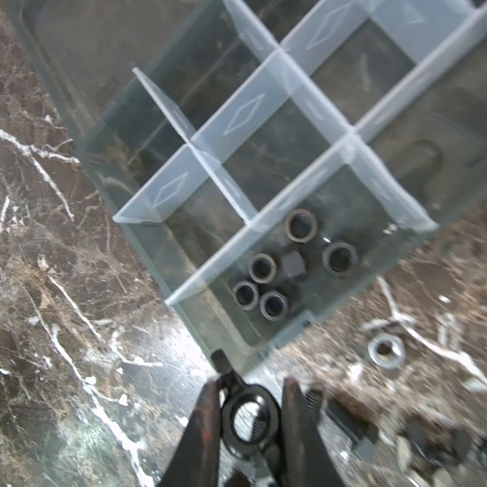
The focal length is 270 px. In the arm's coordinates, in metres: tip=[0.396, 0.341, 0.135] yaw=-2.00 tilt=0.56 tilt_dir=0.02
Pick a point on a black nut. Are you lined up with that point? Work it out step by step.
Black nut: pixel (246, 445)
Where the gripper would land: (252, 397)
Offset right in the image ~ 0.004 m
Offset up in the image ~ -0.001 m
Image right, in the arm's axes = (cos(yaw), sin(yaw)) = (cos(-2.00), sin(-2.00)) = (-0.416, -0.909)
Image up, in the arm's axes = (-sin(yaw), cos(yaw)) = (0.909, -0.416)
Move = offset right * image right + offset up * image up = 0.004 * (-0.416, -0.909) + (-0.001) * (0.909, -0.416) = (-0.003, -0.003) m
Goal = tip + move = (0.396, 0.341) + (-0.003, -0.003) = (0.393, 0.338) m
Distance to move = sqrt((-0.003)**2 + (-0.003)**2) = 0.004 m
Lined up (within 0.02 m)? 0.004 < 0.02, so yes
